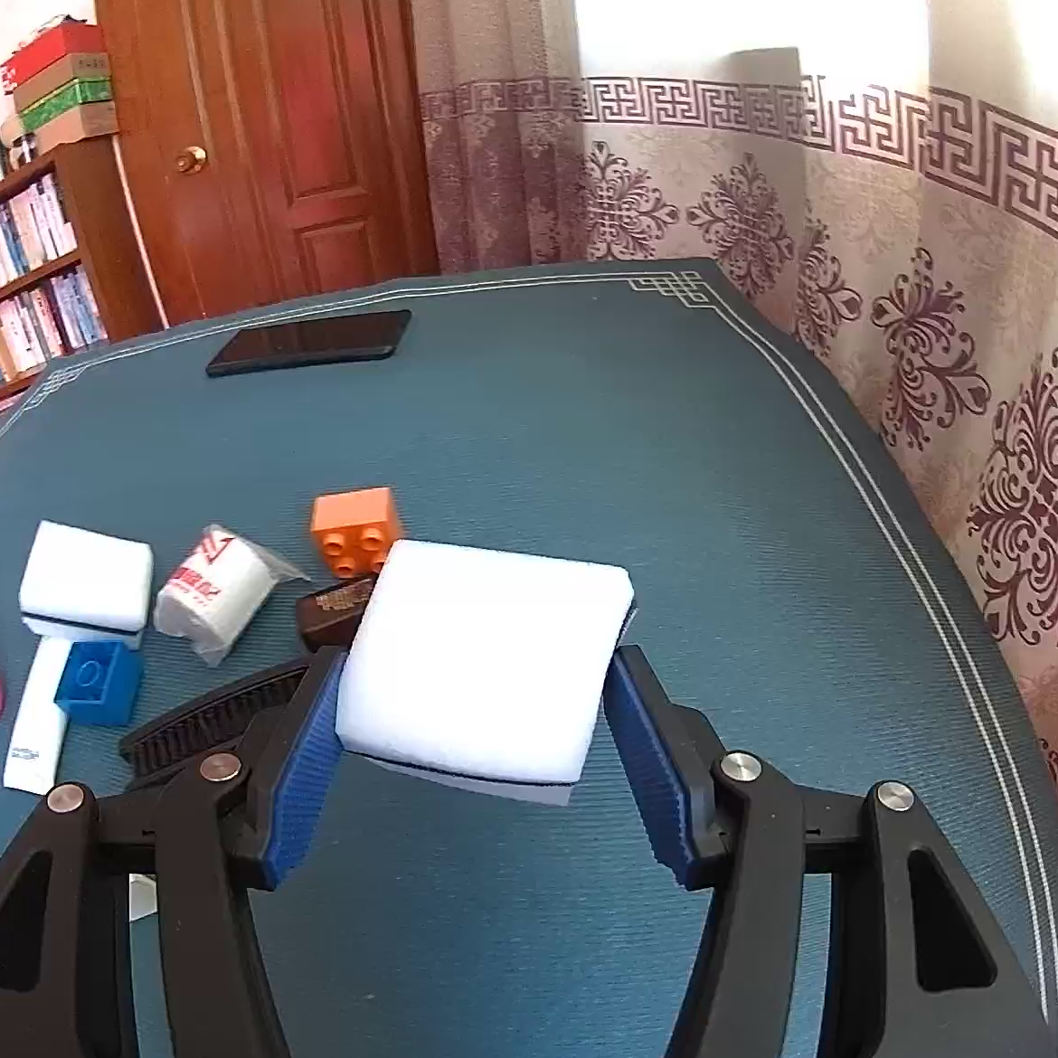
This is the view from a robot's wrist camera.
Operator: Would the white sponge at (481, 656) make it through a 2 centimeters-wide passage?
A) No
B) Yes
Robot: A
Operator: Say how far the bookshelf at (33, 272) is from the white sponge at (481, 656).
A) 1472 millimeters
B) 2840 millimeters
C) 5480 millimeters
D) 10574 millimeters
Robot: A
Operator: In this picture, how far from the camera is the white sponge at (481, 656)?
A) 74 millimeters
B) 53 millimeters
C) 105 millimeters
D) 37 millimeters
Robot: C
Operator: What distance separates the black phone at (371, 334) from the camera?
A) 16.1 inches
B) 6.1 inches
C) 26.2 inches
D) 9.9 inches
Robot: A
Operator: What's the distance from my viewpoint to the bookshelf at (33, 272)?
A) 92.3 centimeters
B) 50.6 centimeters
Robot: A
